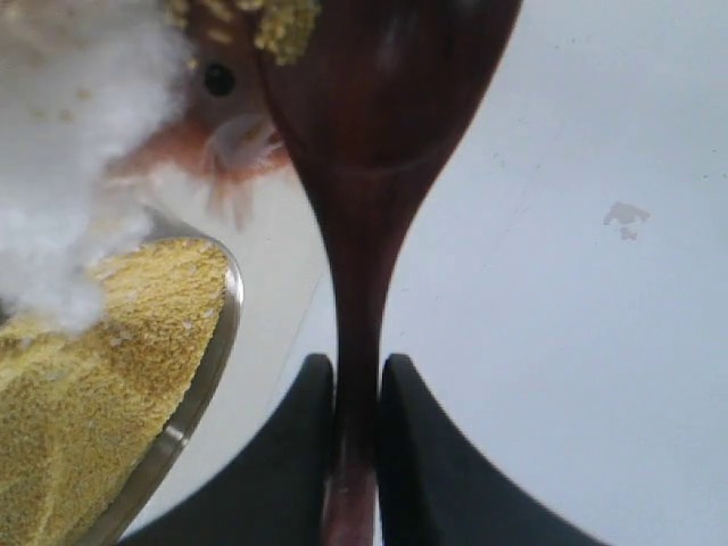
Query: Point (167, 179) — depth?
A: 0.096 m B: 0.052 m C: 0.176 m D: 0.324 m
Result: A
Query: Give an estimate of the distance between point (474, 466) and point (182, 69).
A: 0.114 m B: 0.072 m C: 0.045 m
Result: B
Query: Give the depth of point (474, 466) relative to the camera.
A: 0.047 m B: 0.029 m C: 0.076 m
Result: C
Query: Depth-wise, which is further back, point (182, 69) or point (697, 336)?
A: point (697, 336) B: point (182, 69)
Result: A
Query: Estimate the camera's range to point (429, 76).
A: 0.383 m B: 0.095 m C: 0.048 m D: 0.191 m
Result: B
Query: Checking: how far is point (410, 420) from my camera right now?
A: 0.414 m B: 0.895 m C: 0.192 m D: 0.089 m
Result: D
